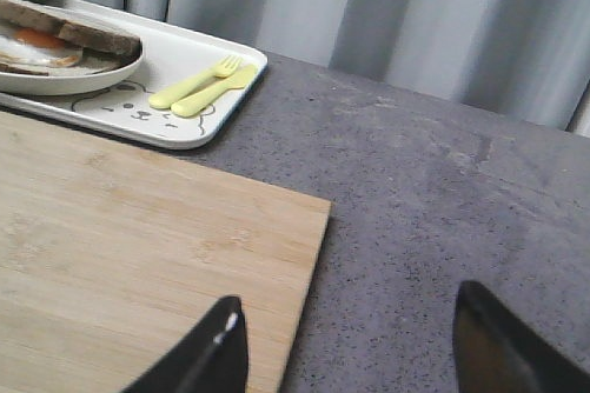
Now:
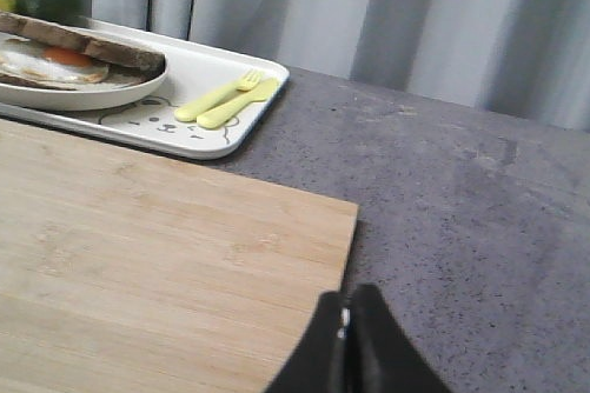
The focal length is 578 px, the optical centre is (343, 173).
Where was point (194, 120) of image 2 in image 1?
[169, 108]
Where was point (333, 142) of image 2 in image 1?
[309, 135]
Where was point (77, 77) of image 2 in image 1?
[49, 60]
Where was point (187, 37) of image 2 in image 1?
[165, 17]
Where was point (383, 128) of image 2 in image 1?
[359, 121]
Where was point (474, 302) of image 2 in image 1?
[438, 303]
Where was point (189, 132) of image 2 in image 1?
[163, 120]
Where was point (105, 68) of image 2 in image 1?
[79, 52]
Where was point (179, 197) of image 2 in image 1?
[151, 190]
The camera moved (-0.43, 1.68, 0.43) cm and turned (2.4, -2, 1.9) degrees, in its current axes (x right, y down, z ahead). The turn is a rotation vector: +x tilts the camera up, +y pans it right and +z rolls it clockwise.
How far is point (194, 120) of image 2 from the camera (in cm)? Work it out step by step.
Match in image 1: (169, 108)
Lens distortion: small
Without the rotation = (169, 108) rotated by (-2.4, 2, -1.9) degrees = (190, 138)
Disparity in y = 138 - 120 = 18 px
Pixels from centre = 138 - 173 = -35 px
Depth = (focal length * move down - pixels from centre * move ahead) / disparity = (578 * 1.68 - (-35) * 0.43) / 18 = (971.04 - (-15.05)) / 18 = 986.09 / 18 = 54.8 cm
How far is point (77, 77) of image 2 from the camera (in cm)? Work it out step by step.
Match in image 1: (49, 60)
Lens distortion: small
Without the rotation = (49, 60) rotated by (-2.4, 2, -1.9) degrees = (73, 96)
Disparity in y = 96 - 77 = 19 px
Pixels from centre = 96 - 173 = -77 px
Depth = (focal length * move down - pixels from centre * move ahead) / disparity = (578 * 1.68 - (-77) * 0.43) / 19 = (971.04 - (-33.11)) / 19 = 1004.15 / 19 = 52.9 cm
